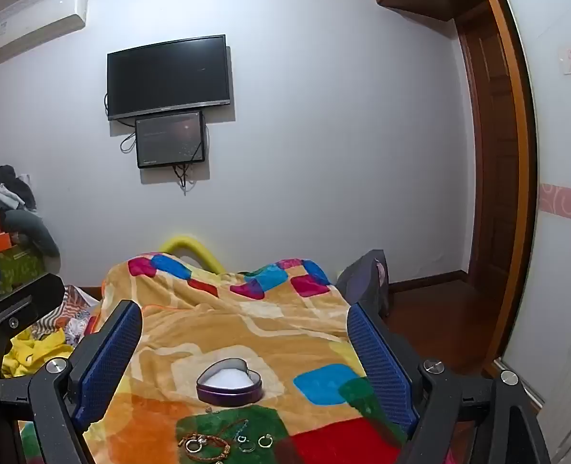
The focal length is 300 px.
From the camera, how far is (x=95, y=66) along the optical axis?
1.350 metres

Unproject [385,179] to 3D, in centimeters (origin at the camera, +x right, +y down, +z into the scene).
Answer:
(65.3, -33.2, 181.3)

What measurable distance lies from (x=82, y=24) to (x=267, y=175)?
165.0 centimetres

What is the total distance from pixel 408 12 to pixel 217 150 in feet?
5.738

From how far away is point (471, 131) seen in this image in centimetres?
179.8

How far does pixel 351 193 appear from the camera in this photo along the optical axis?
70.53 inches

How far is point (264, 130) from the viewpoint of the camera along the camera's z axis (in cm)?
162.5

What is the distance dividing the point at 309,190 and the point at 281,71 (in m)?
0.735

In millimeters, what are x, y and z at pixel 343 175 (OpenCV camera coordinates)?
(359, -340, 1760)

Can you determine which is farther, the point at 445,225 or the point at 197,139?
the point at 445,225

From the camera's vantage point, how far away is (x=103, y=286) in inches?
33.52

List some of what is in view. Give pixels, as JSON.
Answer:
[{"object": "reddish-gold bracelet", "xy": [206, 444]}, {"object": "thin chain", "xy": [237, 428]}]

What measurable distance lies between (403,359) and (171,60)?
5.784ft

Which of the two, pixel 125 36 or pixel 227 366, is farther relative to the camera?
pixel 125 36

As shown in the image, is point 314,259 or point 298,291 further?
point 314,259

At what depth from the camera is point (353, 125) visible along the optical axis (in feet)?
5.588

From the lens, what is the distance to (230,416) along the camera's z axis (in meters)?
0.362

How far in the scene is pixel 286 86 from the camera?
158.8cm
